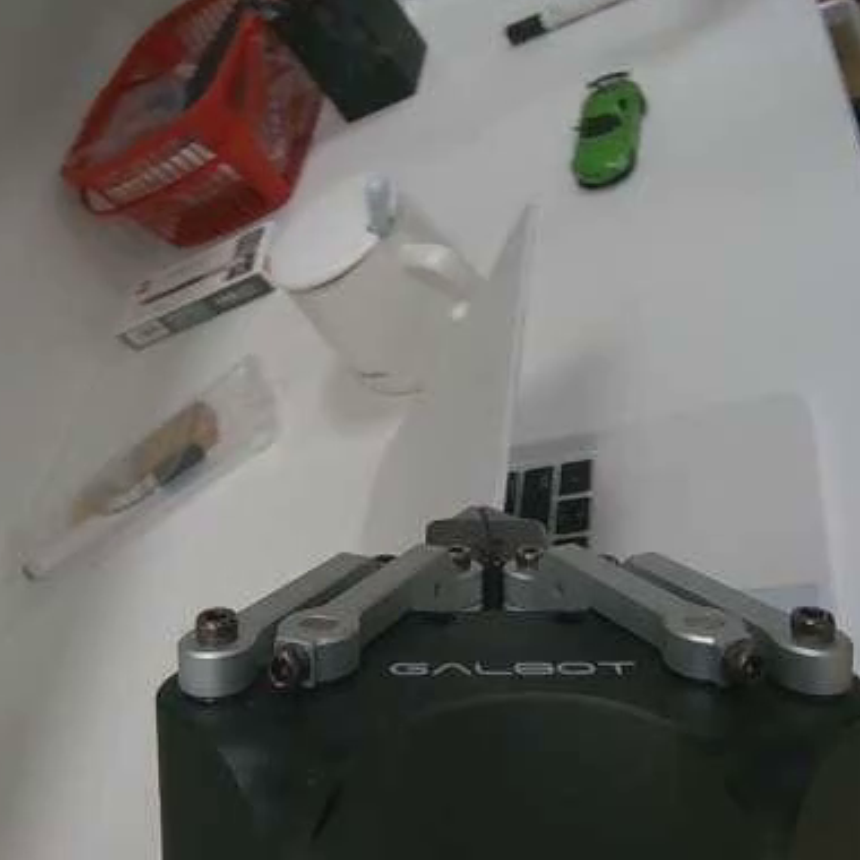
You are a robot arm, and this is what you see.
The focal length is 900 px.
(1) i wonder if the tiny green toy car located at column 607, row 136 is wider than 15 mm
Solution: yes
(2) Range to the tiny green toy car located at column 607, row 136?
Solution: 20.7 in
